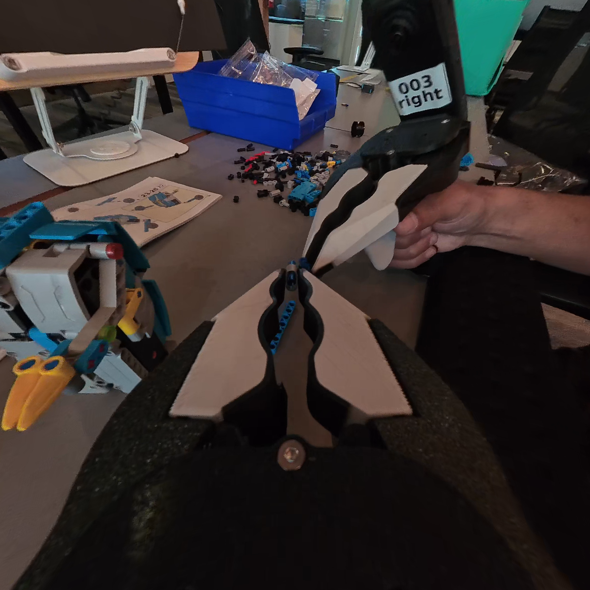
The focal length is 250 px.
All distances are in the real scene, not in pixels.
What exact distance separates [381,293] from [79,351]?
24.1 cm

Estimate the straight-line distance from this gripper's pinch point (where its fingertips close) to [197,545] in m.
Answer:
0.13

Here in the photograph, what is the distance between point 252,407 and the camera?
0.223ft

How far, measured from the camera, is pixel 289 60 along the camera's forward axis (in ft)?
13.35

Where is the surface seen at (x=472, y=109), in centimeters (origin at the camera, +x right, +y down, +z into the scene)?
(62.6, -65.4, 87.1)

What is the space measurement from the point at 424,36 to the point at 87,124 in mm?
2753

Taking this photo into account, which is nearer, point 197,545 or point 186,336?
point 197,545

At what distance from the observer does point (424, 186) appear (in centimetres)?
15.1

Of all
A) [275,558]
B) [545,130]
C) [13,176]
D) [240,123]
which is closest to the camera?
[275,558]

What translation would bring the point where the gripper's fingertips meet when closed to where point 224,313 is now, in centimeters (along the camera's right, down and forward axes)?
(-2.8, 2.2, -5.5)

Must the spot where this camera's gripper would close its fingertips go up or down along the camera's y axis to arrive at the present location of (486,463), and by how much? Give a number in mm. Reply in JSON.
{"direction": "down", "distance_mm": 51}

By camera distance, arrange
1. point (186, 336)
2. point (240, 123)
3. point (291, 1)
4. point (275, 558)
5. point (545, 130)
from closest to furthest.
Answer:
point (275, 558) → point (186, 336) → point (240, 123) → point (545, 130) → point (291, 1)

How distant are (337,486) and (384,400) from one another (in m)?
0.03

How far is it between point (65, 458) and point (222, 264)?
0.632ft

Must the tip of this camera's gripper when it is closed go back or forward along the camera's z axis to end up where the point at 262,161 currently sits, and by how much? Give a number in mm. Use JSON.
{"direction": "forward", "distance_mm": 308}

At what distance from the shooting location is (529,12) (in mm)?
3682

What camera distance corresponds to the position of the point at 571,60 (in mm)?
913

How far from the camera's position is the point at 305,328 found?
11.8 cm

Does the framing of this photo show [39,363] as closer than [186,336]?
Yes

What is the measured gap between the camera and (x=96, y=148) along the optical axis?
43.1cm

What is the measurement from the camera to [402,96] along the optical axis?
188 millimetres

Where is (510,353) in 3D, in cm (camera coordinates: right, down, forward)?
(17.1, 4.7, 19.6)

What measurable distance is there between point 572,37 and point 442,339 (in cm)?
149.9

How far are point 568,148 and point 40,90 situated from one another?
4.846 feet

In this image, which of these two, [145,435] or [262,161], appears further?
[262,161]

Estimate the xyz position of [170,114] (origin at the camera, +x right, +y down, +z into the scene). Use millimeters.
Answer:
(-315, -456, 624)

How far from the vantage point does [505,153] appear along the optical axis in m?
0.93
